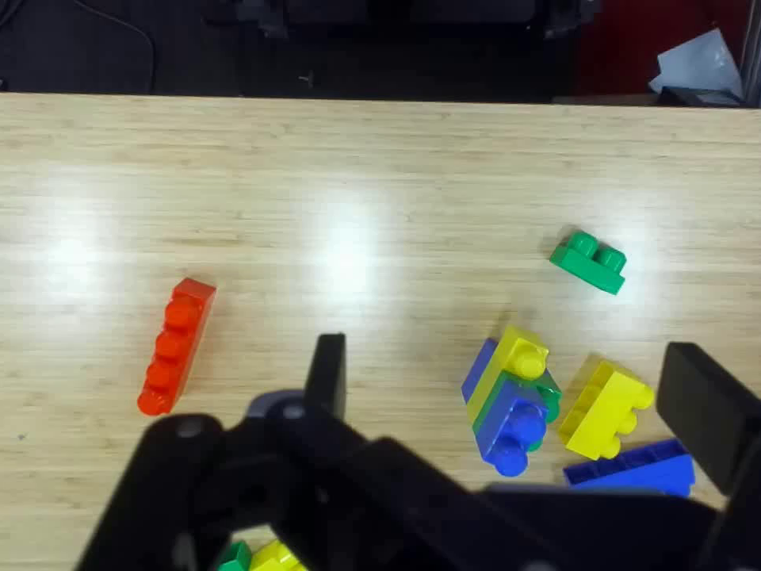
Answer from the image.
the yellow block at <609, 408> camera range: 22.8 inches
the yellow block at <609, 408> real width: 2.4 inches
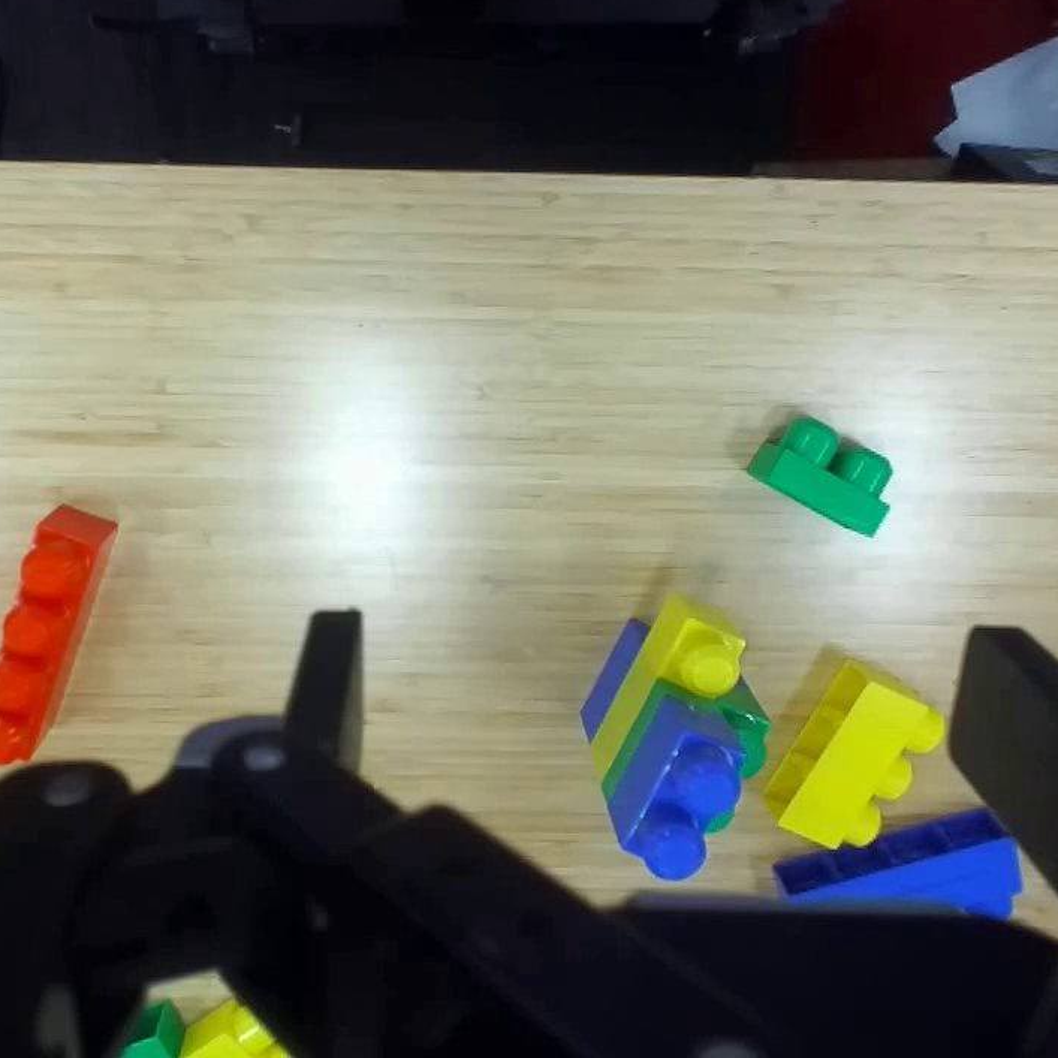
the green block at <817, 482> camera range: 21.1 inches
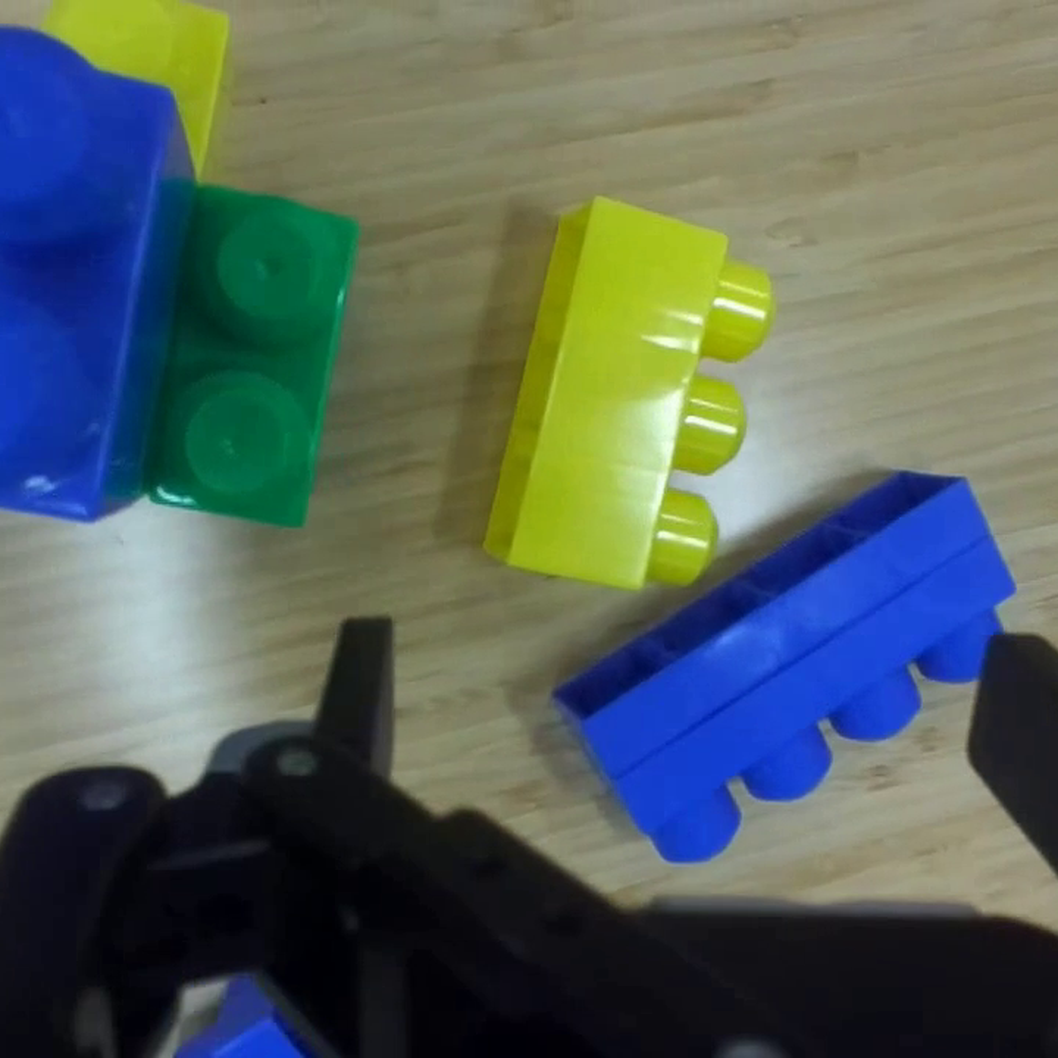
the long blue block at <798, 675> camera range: 11.1 inches
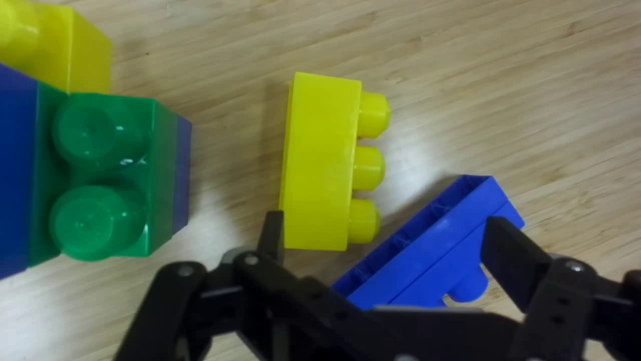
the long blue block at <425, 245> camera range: 7.8 inches
